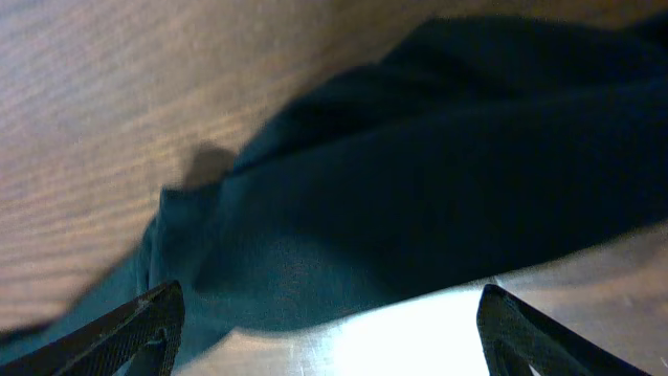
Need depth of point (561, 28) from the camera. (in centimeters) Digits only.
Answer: 10.5
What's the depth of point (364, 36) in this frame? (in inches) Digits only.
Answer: 5.0
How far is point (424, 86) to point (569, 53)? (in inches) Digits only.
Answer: 1.7
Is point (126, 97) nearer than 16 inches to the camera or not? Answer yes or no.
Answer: Yes
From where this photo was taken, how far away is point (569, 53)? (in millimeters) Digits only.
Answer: 105
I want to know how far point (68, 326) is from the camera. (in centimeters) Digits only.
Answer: 20.6
